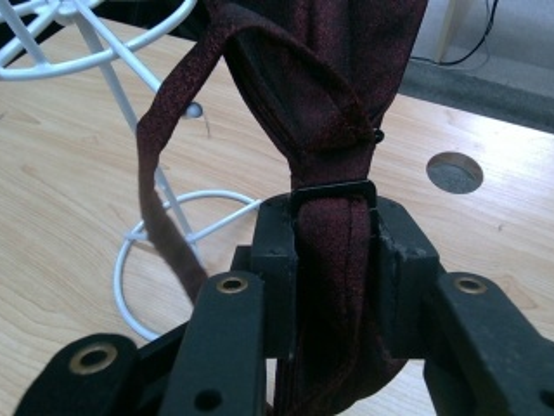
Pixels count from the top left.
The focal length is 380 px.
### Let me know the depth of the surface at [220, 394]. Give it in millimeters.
50 mm

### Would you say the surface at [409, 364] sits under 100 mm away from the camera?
no

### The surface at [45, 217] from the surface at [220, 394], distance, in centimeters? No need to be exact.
36 cm

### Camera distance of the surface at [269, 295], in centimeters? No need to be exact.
8 cm

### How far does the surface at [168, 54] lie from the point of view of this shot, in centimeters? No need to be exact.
48 cm

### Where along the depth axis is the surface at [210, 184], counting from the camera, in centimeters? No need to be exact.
35 cm

